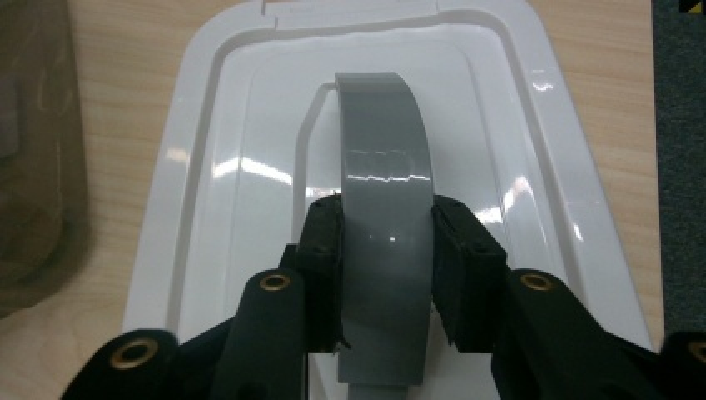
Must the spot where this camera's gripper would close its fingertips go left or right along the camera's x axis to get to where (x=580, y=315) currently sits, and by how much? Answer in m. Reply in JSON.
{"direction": "right", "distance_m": 0.029}

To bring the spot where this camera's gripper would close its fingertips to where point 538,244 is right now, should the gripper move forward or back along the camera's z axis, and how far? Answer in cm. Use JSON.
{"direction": "forward", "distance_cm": 2.3}

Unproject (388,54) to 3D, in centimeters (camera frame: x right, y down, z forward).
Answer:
(1.7, -6.9, 17.3)

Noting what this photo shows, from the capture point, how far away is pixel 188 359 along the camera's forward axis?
2.40 inches

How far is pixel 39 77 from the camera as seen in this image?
19.1cm

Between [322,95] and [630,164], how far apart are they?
0.437 feet

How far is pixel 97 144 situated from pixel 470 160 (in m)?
0.174

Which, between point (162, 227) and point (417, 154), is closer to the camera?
point (417, 154)

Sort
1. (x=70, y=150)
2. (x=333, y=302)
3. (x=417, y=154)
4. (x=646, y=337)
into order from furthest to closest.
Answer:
(x=70, y=150), (x=646, y=337), (x=417, y=154), (x=333, y=302)

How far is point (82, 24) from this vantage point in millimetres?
203

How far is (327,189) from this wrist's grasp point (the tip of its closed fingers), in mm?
39

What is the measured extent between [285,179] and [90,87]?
4.83 inches

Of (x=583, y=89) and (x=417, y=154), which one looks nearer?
(x=417, y=154)

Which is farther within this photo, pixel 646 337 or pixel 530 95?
pixel 530 95

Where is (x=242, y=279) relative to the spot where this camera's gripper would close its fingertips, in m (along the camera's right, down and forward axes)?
(-0.051, 0.024, 0.027)

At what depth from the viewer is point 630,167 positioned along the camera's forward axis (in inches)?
5.71

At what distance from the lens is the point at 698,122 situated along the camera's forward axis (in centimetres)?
80.5

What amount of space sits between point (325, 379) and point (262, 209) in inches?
2.87

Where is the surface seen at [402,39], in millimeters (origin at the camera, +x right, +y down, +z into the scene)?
(24, -78, 175)

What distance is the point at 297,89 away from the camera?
6.71 inches

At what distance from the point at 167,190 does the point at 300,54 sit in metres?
0.090

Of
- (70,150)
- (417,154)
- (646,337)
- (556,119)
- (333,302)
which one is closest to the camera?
(333,302)

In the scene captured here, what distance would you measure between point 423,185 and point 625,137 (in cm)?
11.4

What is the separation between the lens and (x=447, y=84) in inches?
6.50

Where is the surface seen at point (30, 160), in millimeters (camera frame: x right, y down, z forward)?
(-154, -19, 172)

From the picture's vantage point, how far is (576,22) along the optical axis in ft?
0.561

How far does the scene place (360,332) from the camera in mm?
88
